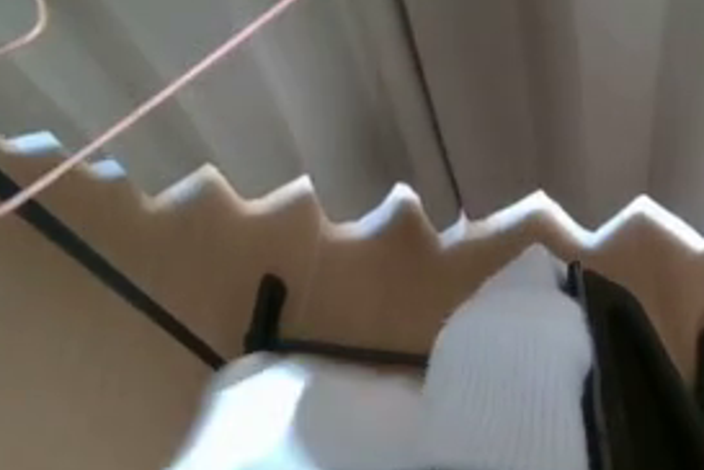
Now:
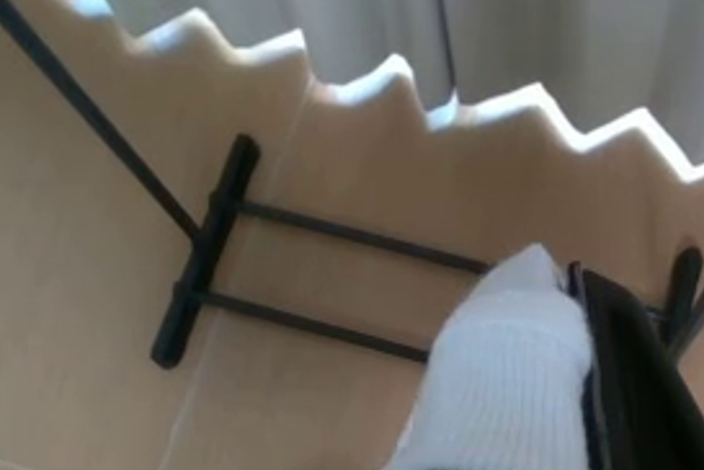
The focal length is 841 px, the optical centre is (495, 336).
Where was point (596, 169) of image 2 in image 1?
[608, 259]
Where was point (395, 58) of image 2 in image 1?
[401, 186]
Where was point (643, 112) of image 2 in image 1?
[645, 198]
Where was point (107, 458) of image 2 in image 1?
out of view
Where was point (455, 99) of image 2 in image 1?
[463, 217]
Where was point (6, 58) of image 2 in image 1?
[35, 232]
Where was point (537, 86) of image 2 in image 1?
[540, 193]
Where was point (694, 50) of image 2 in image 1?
[686, 143]
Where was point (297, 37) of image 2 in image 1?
[305, 181]
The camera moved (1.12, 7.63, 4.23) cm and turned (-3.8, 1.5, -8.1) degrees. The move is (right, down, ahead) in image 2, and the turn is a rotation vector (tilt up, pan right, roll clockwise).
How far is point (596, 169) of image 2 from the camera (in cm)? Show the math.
Match in image 1: (608, 259)
Lens distortion: small
With the camera's turn undone = (608, 259) rotated by (3.8, -1.5, 8.1) degrees = (600, 218)
Disparity in y = 218 - 169 = 49 px
Pixels from centre = 218 - 336 = -118 px
Depth = (focal length * move down - pixels from centre * move ahead) / disparity = (841 * 7.63 - (-118) * 4.23) / 49 = (6416.83 - (-499.14)) / 49 = 6915.97 / 49 = 141.1 cm
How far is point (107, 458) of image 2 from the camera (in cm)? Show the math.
Match in image 1: out of view, so can't triangulate
Estimated depth ≈ 129.4 cm
